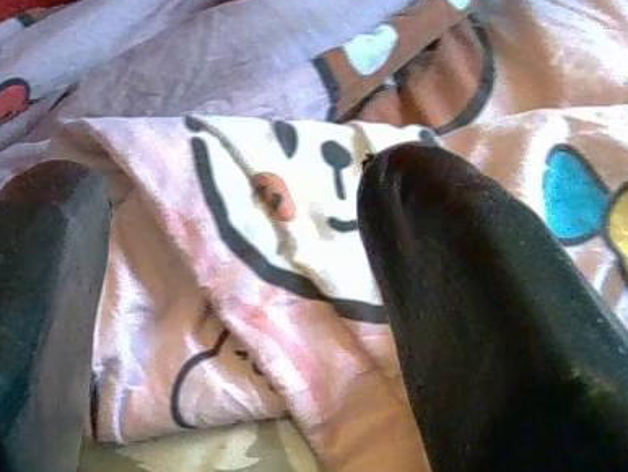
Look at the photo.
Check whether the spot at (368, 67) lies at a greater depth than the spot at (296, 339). Yes.
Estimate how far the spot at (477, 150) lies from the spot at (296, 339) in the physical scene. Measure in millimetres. 143 millimeters.
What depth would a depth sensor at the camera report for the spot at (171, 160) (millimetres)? 322 millimeters.
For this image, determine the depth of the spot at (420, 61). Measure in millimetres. 462 millimeters.
